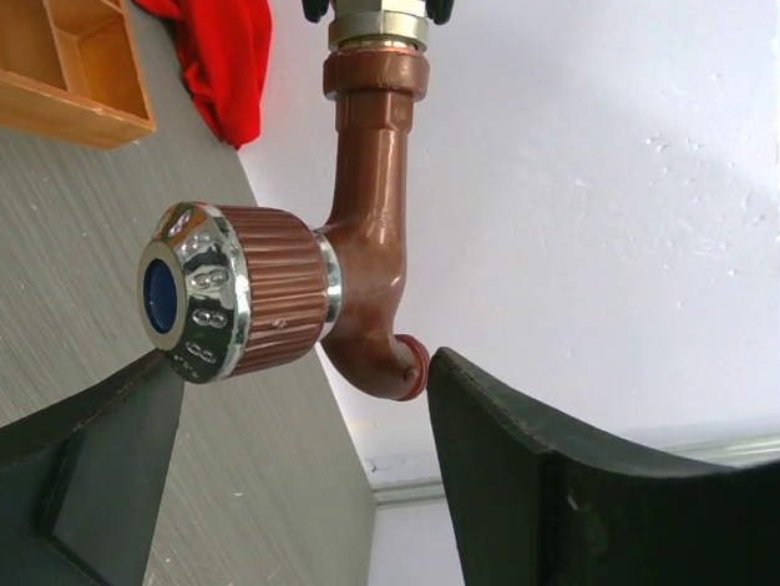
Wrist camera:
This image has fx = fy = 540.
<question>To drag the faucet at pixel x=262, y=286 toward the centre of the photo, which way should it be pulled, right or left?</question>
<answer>right</answer>
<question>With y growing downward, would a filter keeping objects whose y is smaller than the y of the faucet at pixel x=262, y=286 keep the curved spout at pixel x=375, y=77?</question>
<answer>yes</answer>
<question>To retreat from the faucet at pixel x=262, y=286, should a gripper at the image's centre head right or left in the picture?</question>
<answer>right</answer>
